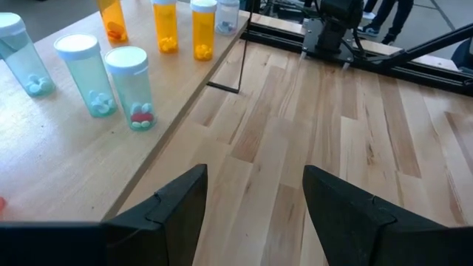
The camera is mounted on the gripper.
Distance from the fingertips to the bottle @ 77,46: 150 mm.
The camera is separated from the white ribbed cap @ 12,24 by 171 mm.
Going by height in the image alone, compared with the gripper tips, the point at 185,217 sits lower.
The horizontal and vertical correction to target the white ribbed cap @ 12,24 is 173 mm left and 72 mm up.
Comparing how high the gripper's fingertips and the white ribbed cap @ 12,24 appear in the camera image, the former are lower.
